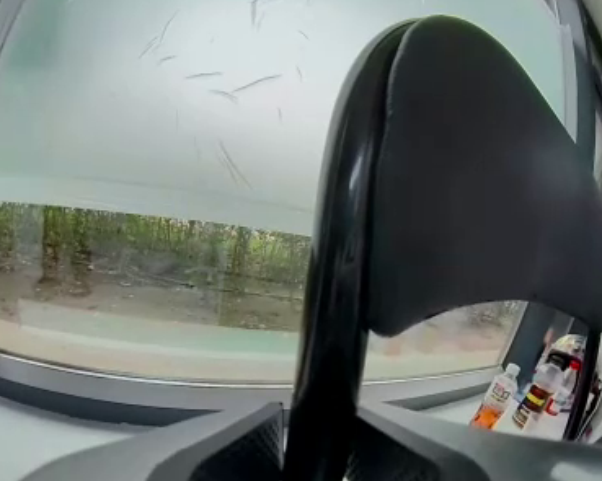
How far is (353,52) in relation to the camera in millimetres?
393

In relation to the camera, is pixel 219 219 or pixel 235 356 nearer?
pixel 219 219

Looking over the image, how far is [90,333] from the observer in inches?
13.68

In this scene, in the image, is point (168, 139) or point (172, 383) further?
point (172, 383)

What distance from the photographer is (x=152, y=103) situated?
32.2 centimetres

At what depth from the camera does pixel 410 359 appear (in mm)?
581

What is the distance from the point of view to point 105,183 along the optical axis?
1.044 ft

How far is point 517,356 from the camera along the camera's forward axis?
26.96 inches

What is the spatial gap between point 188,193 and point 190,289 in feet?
0.53

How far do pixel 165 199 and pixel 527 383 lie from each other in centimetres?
123.3

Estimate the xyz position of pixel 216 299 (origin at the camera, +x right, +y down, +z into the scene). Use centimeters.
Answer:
(-15.0, 10.0, 41.2)

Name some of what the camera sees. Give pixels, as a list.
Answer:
- backrest [469, 172]
- black frame tube [331, 353]

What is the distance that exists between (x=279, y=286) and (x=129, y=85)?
410 millimetres

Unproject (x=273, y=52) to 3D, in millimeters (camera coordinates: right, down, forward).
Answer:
(-45, -303, 358)

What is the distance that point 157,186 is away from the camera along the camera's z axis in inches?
13.45

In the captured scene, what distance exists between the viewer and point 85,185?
309 mm

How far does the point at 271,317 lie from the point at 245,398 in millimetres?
161

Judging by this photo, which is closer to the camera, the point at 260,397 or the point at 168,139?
the point at 168,139
